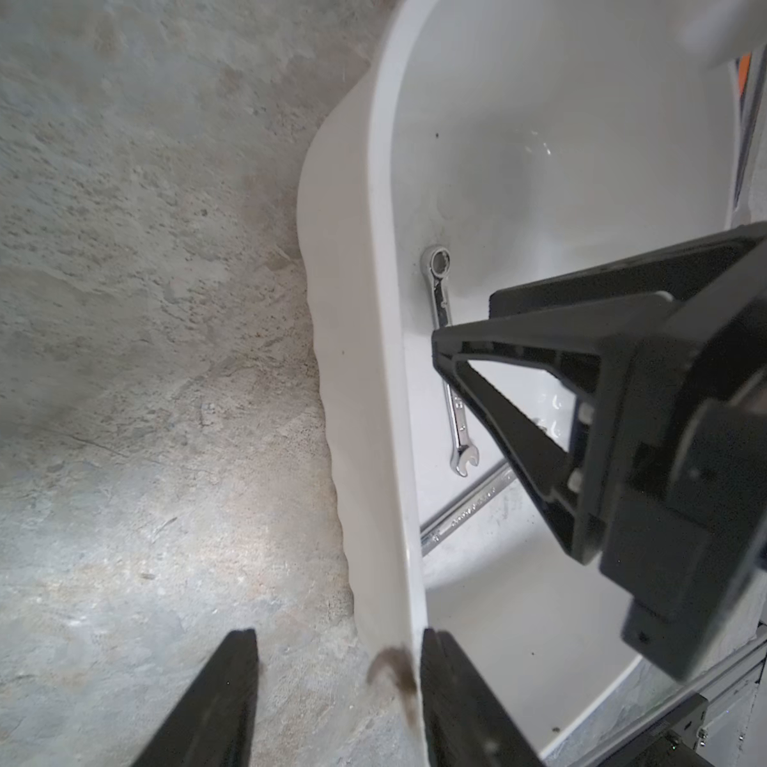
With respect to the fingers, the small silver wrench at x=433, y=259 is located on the right.
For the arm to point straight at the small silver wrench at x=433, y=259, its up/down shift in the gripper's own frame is 6 centimetres up.
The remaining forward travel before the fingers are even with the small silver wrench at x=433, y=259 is 11 centimetres.
